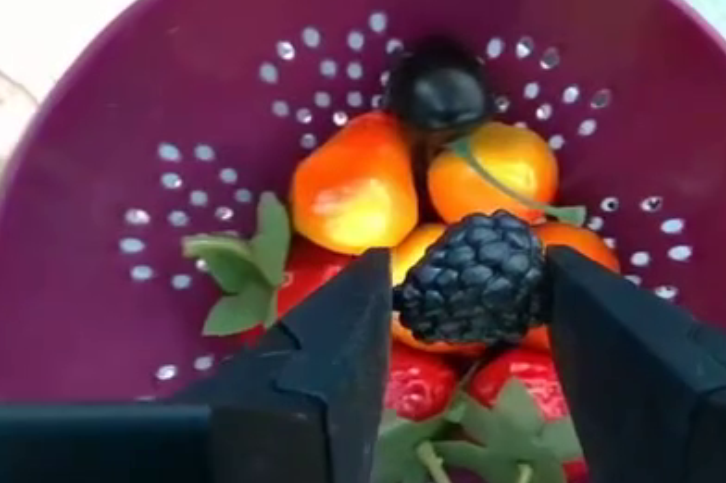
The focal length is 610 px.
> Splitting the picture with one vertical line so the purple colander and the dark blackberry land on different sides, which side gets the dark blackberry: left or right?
right
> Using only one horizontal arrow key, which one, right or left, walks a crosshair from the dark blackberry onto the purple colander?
left
